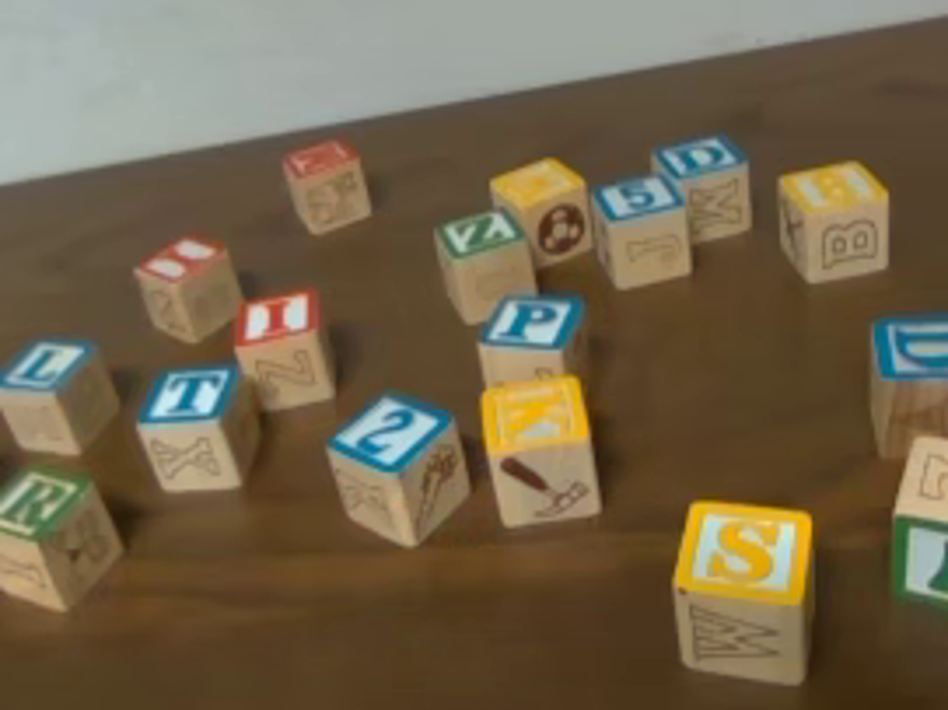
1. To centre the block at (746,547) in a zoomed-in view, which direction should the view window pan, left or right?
right
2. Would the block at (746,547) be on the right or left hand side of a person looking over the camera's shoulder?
right
